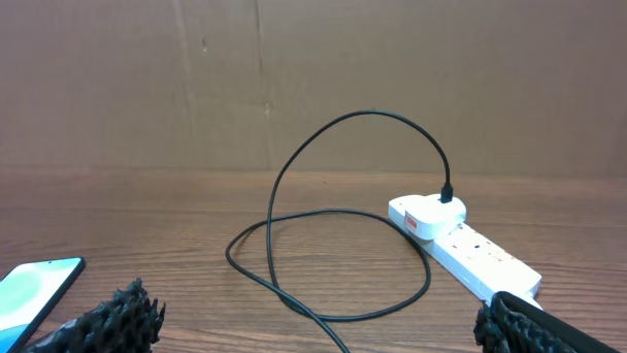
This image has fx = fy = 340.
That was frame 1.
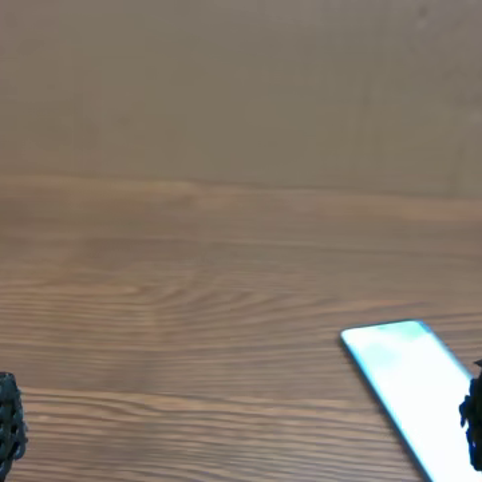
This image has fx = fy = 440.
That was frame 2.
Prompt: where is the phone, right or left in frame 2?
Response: right

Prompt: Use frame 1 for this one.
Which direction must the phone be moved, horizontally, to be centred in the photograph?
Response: right

